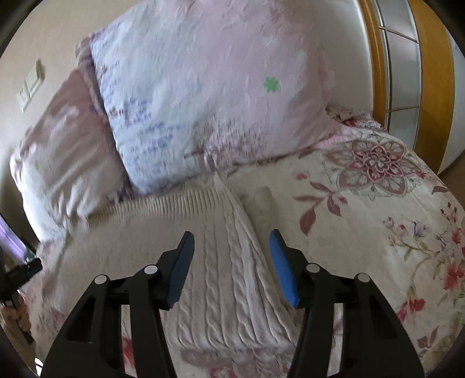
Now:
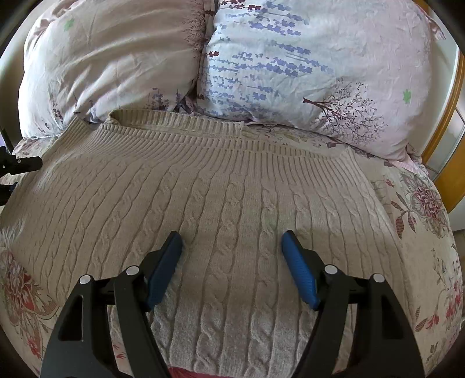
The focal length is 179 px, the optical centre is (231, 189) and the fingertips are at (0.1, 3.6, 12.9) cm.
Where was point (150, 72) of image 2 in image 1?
[94, 185]
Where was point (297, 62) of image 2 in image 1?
[161, 135]
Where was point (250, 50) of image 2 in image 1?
[135, 144]
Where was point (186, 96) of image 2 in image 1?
[124, 187]
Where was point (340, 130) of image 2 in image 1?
[228, 160]
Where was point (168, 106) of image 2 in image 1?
[115, 201]
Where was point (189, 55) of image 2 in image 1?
[111, 161]
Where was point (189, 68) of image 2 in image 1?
[115, 170]
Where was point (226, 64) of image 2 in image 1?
[129, 160]
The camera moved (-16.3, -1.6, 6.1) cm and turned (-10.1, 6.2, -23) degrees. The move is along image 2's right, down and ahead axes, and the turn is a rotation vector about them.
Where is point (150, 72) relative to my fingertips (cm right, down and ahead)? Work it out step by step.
In image 1: (94, 185)
Lens distortion: too large to triangulate
Estimated depth ~ 17.4 cm
Right of the camera ~ -10.3 cm
Down from the camera ~ -14.8 cm
Offset = (right, down, depth) - fingertips = (-10.3, -14.8, 17.4) - (0.1, 3.6, 12.9) = (-10.4, -18.4, 4.5) cm
Between the fingers? no
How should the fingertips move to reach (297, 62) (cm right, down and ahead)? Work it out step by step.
In image 1: (161, 135)
Lens distortion: too large to triangulate
Estimated depth ~ 16.3 cm
Right of the camera ~ 7.8 cm
Down from the camera ~ -15.0 cm
Offset = (right, down, depth) - fingertips = (7.8, -15.0, 16.3) - (0.1, 3.6, 12.9) = (7.7, -18.6, 3.4) cm
Between the fingers? no
